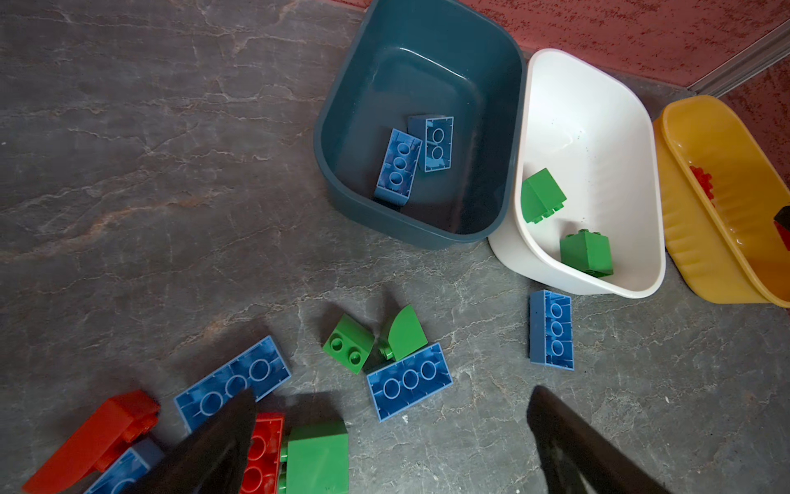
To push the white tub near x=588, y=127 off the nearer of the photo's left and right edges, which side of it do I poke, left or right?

left

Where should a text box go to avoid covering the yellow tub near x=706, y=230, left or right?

left

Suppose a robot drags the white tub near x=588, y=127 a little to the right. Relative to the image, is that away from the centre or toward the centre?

away from the centre

